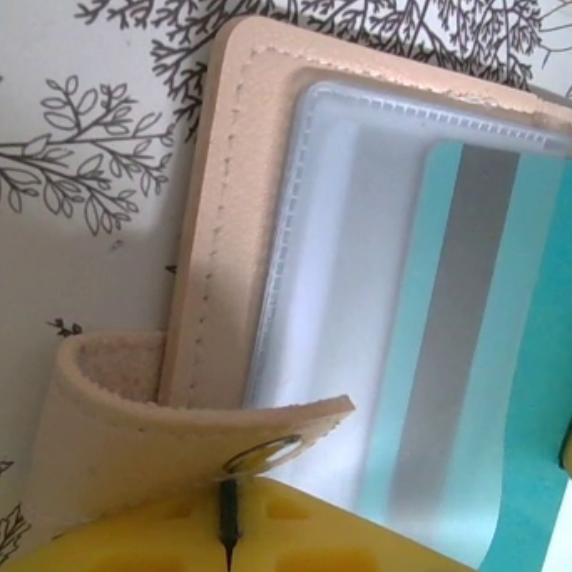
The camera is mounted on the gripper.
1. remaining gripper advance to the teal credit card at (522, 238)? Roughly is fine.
About 3 centimetres
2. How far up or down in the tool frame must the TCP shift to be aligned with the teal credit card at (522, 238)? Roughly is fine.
3 centimetres up
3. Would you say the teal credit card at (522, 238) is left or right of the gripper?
Right
